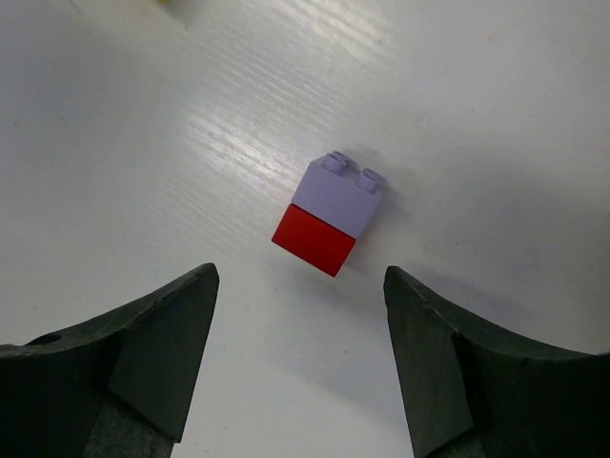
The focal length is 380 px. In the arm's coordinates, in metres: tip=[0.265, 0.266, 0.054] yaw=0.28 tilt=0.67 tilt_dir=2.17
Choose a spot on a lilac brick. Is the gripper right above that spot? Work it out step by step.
Lilac brick: at (341, 195)
Spot straight below the gripper: (306, 265)
Offset right in the image ≈ 0.014 m
Offset up in the image ≈ 0.030 m
Image right, in the arm's axes = (cos(yaw), sin(yaw)) = (cos(0.28), sin(0.28)) = (0.961, 0.276)
Image up, in the arm's axes = (-sin(yaw), cos(yaw)) = (-0.276, 0.961)
Move = offset right × image right + offset up × image up = 0.014 × (0.961, 0.276) + 0.030 × (-0.276, 0.961) = (0.005, 0.033) m
Goal = tip + move = (0.265, 0.266) + (0.005, 0.033) = (0.270, 0.299) m
Length of the move = √(0.005² + 0.033²) = 0.033 m
Lined up (within 0.02 m)? 0.033 ≥ 0.02, so no
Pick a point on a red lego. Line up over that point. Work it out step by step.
Red lego: at (301, 234)
Spot straight below the gripper: (306, 265)
Offset right in the image ≈ -0.002 m
Offset up in the image ≈ 0.013 m
Image right, in the arm's axes = (cos(yaw), sin(yaw)) = (cos(0.28), sin(0.28)) = (0.961, 0.276)
Image up, in the arm's axes = (-sin(yaw), cos(yaw)) = (-0.276, 0.961)
Move = offset right × image right + offset up × image up = -0.002 × (0.961, 0.276) + 0.013 × (-0.276, 0.961) = (-0.006, 0.012) m
Goal = tip + move = (0.265, 0.266) + (-0.006, 0.012) = (0.259, 0.278) m
Length of the move = √((-0.006)² + 0.012²) = 0.013 m
Lined up before the move (within 0.02 m)? 0.013 < 0.02, so yes
